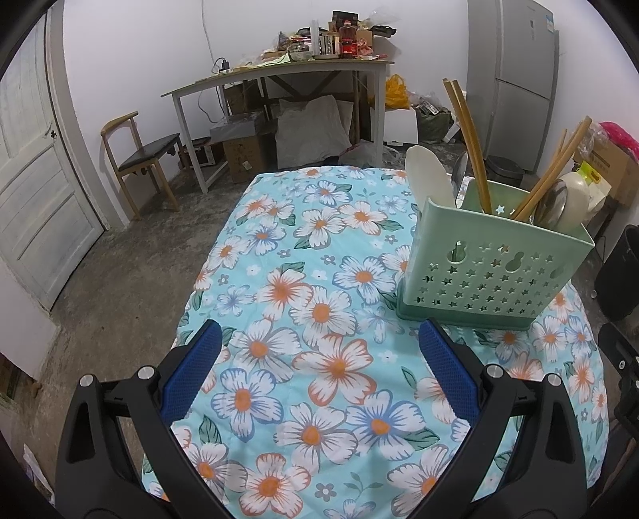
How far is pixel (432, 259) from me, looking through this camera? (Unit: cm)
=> approximately 18.9 cm
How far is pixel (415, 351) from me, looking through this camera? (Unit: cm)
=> approximately 21.5 cm
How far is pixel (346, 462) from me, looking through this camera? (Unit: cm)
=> approximately 14.8 cm
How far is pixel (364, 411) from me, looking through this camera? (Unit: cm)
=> approximately 18.1 cm
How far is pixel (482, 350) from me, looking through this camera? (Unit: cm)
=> approximately 20.6 cm
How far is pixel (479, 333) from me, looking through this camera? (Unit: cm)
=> approximately 22.2 cm
